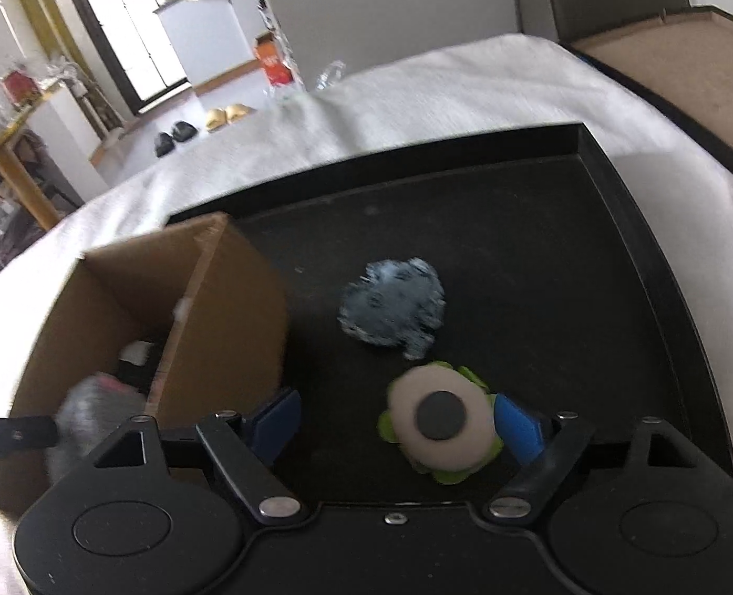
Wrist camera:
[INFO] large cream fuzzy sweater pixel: can't see any large cream fuzzy sweater
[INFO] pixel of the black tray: (643, 247)
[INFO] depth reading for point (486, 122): 0.337 m
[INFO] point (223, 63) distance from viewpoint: 2.072 m
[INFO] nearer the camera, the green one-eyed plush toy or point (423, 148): the green one-eyed plush toy
